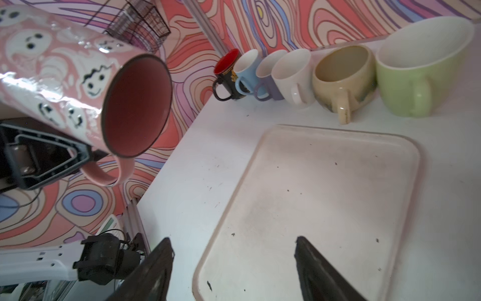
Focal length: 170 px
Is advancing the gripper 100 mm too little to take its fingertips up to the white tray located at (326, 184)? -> Yes
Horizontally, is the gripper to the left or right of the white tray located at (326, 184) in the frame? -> left
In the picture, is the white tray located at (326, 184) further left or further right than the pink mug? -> right
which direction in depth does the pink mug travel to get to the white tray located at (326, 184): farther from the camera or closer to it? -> farther
